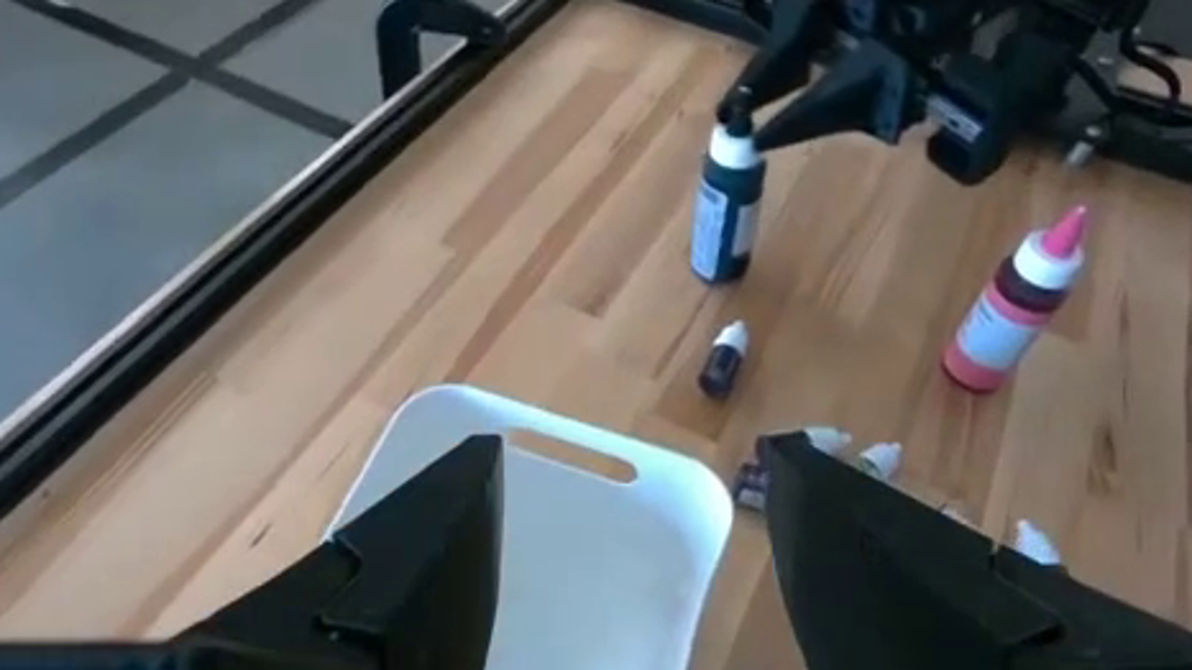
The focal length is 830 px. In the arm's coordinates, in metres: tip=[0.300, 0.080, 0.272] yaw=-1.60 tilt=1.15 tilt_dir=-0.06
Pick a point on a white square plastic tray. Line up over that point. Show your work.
White square plastic tray: pixel (610, 545)
Where the gripper would land: below the picture
Offset right in the picture ~ 0.024 m
Offset up in the picture ~ 0.143 m
Picture right, in the arm's axes = (cos(yaw), sin(yaw)) = (cos(-1.60), sin(-1.60)) = (-0.029, -1.000)
Picture up, in the arm's axes = (-sin(yaw), cos(yaw)) = (1.000, -0.029)
Move = offset right * picture right + offset up * picture up = 0.024 * (-0.029, -1.000) + 0.143 * (1.000, -0.029) = (0.142, -0.028) m
Target = tip + move = (0.300, 0.080) + (0.142, -0.028) = (0.442, 0.052) m
Length of the move = sqrt(0.142**2 + (-0.028)**2) = 0.145 m
Lined up already (within 0.02 m)? 0.145 >= 0.02, so no
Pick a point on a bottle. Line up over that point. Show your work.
Bottle: pixel (1037, 274)
Where the gripper would land: below the picture
Offset right in the picture ~ 0.228 m
Offset up in the picture ~ 0.245 m
Picture right, in the arm's axes = (cos(yaw), sin(yaw)) = (cos(-1.60), sin(-1.60)) = (-0.029, -1.000)
Picture up, in the arm's axes = (-sin(yaw), cos(yaw)) = (1.000, -0.029)
Move = offset right * picture right + offset up * picture up = 0.228 * (-0.029, -1.000) + 0.245 * (1.000, -0.029) = (0.238, -0.235) m
Target = tip + move = (0.300, 0.080) + (0.238, -0.235) = (0.538, -0.155) m
Length of the move = sqrt(0.238**2 + (-0.235)**2) = 0.334 m
Lined up already (within 0.02 m)? 0.334 >= 0.02, so no
